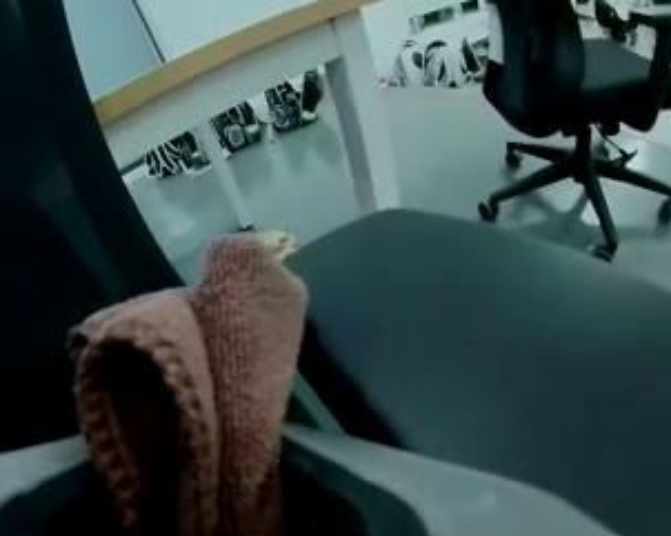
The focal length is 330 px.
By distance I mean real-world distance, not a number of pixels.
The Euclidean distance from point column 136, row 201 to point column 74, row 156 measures 2253 mm.
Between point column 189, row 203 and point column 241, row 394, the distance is 1945 mm.
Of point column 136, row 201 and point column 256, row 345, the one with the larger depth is point column 136, row 201.
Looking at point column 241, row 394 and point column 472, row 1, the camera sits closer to point column 241, row 394.
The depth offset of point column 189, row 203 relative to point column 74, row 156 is 1623 mm.
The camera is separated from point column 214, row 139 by 1186 mm.
